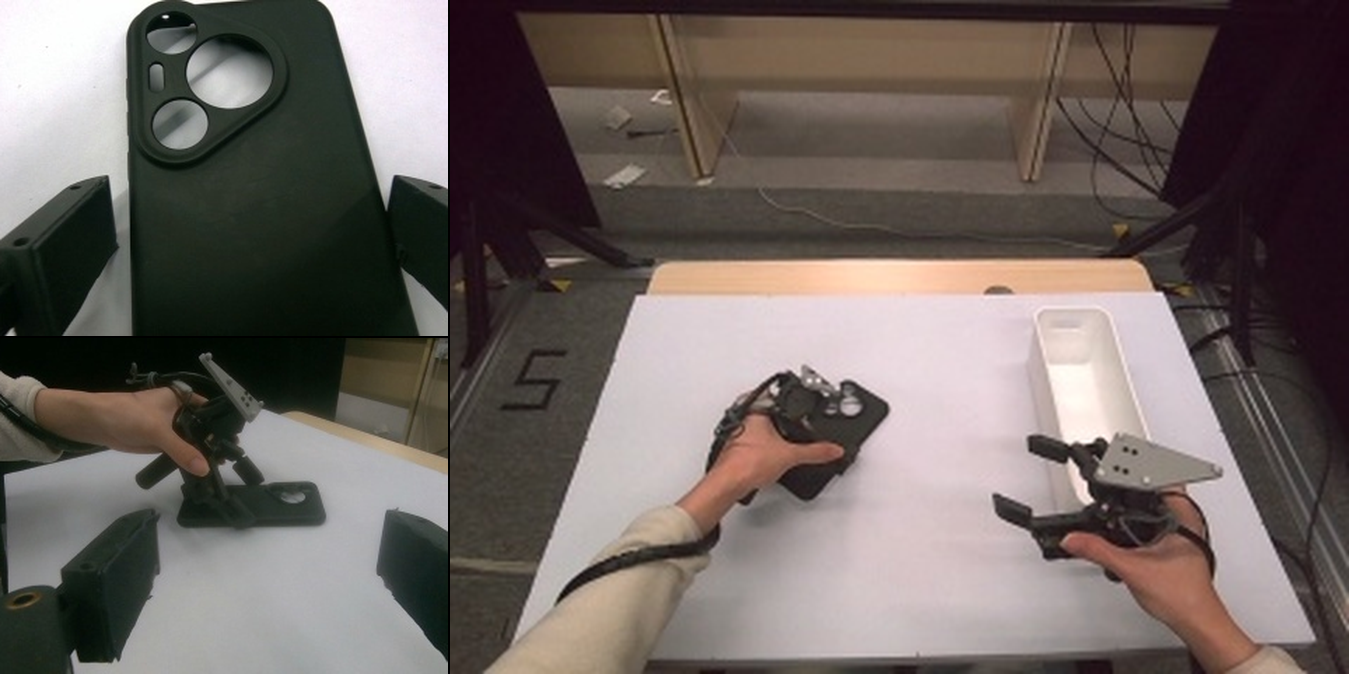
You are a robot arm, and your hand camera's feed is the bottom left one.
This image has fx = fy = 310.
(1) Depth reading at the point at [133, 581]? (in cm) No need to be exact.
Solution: 8 cm.
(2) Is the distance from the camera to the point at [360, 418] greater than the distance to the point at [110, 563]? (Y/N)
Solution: Y.
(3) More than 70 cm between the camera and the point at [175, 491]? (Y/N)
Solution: N.
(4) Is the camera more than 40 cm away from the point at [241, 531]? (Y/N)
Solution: N.
